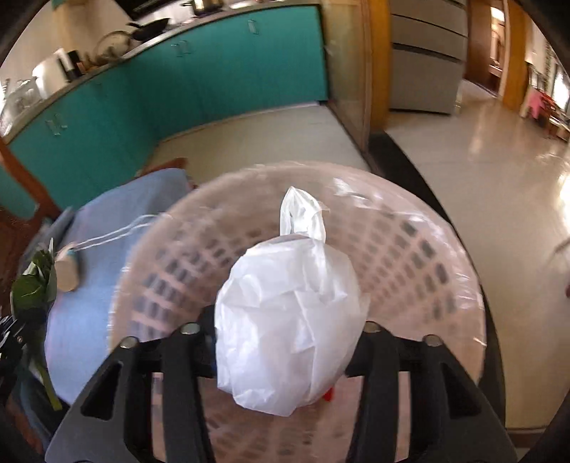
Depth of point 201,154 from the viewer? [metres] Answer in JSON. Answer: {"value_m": 1.175}
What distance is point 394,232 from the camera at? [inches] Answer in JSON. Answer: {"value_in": 7.1}
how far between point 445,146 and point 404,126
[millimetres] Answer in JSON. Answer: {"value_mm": 286}
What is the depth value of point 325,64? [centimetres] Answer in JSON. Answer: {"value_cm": 108.1}
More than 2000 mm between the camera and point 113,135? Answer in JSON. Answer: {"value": false}
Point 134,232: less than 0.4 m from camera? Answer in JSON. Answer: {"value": true}
